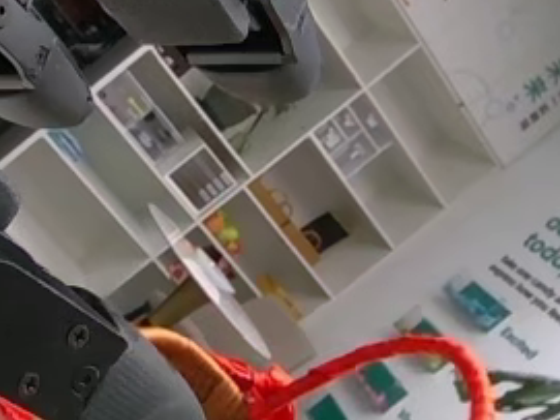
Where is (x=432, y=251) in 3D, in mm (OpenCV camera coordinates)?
(727, 193, 4142)

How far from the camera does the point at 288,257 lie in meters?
4.36

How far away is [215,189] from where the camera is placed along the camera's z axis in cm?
417.0

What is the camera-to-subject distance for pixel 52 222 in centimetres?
395.7

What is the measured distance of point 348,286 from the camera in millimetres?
4278

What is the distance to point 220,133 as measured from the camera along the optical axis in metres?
4.17

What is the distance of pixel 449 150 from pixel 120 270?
70.97 inches

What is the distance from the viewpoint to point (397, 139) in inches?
165.78

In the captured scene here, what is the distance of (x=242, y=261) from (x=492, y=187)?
129.7 cm

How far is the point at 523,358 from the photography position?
347.7cm

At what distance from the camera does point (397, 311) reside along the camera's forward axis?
13.168 feet

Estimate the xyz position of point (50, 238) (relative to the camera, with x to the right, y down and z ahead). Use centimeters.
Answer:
(-113.6, 14.6, 397.8)

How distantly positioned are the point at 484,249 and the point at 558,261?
0.38 m

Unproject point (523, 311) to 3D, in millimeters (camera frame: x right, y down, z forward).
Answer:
(1002, 415, 3628)

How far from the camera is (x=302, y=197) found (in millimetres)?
4337

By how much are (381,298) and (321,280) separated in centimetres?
35.3

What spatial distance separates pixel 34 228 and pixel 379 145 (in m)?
1.79
